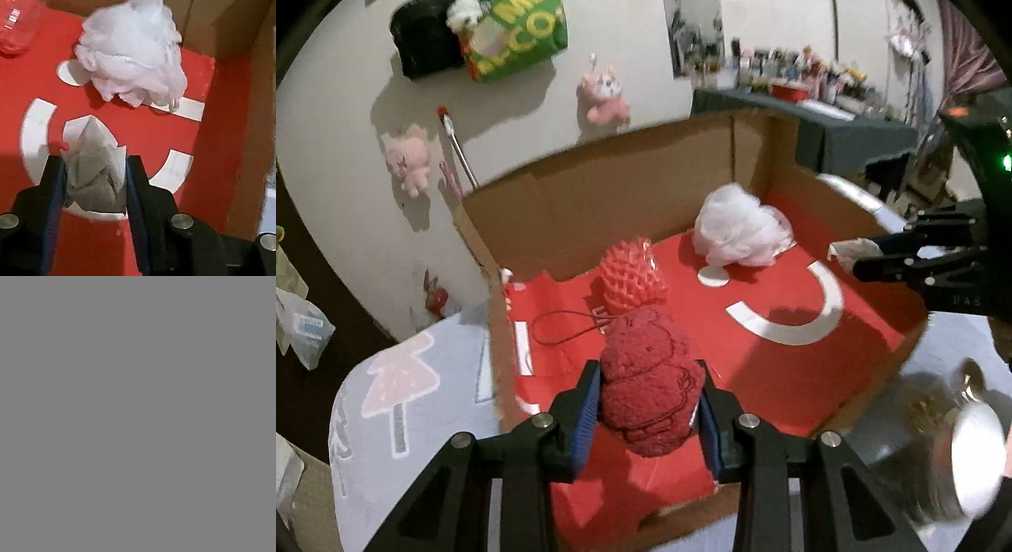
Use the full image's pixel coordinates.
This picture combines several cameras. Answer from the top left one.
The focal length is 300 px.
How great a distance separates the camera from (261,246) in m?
0.070

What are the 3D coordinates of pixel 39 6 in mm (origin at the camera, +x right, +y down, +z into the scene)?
(-91, -122, 245)

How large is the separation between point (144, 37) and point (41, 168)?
0.123m

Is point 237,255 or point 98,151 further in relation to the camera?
point 98,151

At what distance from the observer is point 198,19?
0.257 m

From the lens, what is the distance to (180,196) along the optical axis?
21.1 cm

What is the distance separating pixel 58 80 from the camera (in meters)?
0.252

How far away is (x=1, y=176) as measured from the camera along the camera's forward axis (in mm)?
200

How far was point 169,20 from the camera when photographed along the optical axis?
0.230 meters

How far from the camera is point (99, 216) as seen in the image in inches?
7.76

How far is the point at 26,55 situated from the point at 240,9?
0.206 meters

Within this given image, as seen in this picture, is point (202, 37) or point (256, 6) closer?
point (256, 6)

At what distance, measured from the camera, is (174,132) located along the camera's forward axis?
0.240 m

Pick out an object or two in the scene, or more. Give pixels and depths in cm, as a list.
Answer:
- grey-white cloth toy [95, 172]: 11.3 cm

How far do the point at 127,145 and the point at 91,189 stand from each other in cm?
11.9

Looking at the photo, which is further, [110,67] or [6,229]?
[110,67]

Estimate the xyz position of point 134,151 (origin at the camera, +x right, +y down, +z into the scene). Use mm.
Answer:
(-3, 10, 227)

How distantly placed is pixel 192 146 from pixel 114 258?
10.6 centimetres
